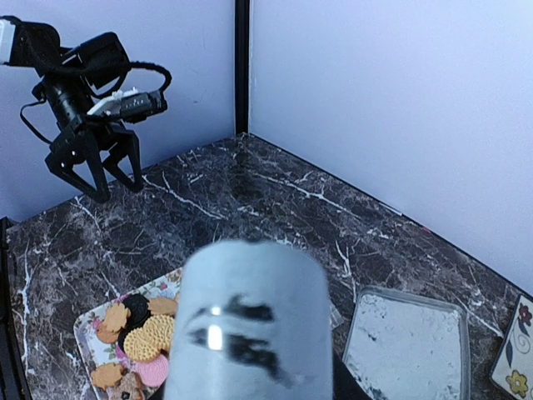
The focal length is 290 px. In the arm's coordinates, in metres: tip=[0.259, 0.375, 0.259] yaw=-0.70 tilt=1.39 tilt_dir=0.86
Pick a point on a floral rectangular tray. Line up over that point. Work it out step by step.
Floral rectangular tray: pixel (97, 353)
Going straight down, the gripper lands at: (259, 345)
Gap right in the picture ≈ -0.201 m
Gap up in the picture ≈ 0.078 m (measured parallel to the ground, though from here the point appears below the landing spot)
Picture right, in the arm's axes = (cos(yaw), sin(yaw)) = (cos(-0.70), sin(-0.70)) = (0.765, -0.644)
Picture up, in the arm's axes = (-sin(yaw), cos(yaw)) = (0.644, 0.765)
Move = gap right × picture right + gap up × picture up = -0.201 × (0.765, -0.644) + 0.078 × (0.644, 0.765) = (-0.104, 0.189) m
Target = tip + move = (0.259, 0.375) + (-0.104, 0.189) = (0.155, 0.564) m
Distance to move = √((-0.104)² + 0.189²) = 0.216 m
Lined up before moving (within 0.02 m)? 0.216 ≥ 0.02, so no
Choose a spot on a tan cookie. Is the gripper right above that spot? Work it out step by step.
Tan cookie: pixel (106, 375)
Going straight down, the gripper lands at: (259, 345)
Gap right in the picture ≈ -0.171 m
Gap up in the picture ≈ 0.046 m (measured parallel to the ground, though from here the point appears below the landing spot)
Picture right, in the arm's axes = (cos(yaw), sin(yaw)) = (cos(-0.70), sin(-0.70)) = (0.765, -0.644)
Picture up, in the arm's axes = (-sin(yaw), cos(yaw)) = (0.644, 0.765)
Move = gap right × picture right + gap up × picture up = -0.171 × (0.765, -0.644) + 0.046 × (0.644, 0.765) = (-0.101, 0.145) m
Target = tip + move = (0.259, 0.375) + (-0.101, 0.145) = (0.158, 0.520) m
Distance to move = √((-0.101)² + 0.145²) = 0.177 m
Lined up (within 0.02 m)? 0.177 ≥ 0.02, so no
